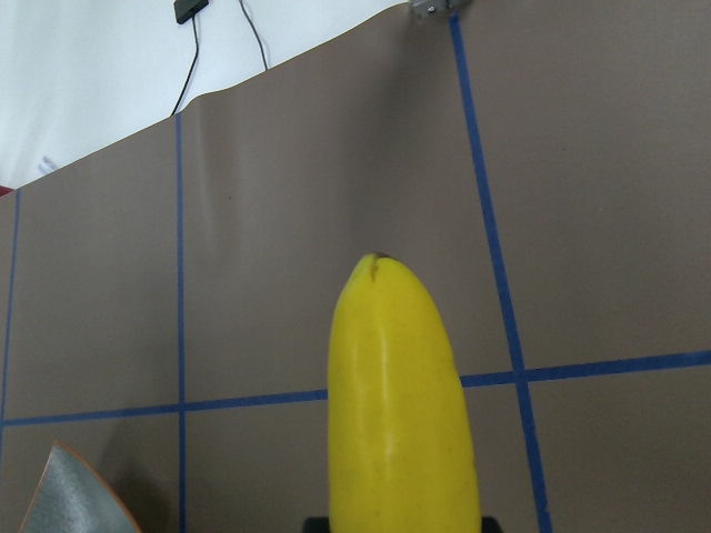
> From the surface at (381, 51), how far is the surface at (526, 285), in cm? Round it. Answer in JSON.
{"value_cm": 30}
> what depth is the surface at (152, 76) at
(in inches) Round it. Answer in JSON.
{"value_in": 37}
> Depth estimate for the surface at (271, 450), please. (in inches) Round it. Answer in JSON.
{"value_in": 21}
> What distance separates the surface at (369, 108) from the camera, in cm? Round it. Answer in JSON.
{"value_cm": 55}
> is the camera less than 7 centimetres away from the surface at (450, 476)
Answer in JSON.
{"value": false}
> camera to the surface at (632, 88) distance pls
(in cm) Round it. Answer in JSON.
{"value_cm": 43}
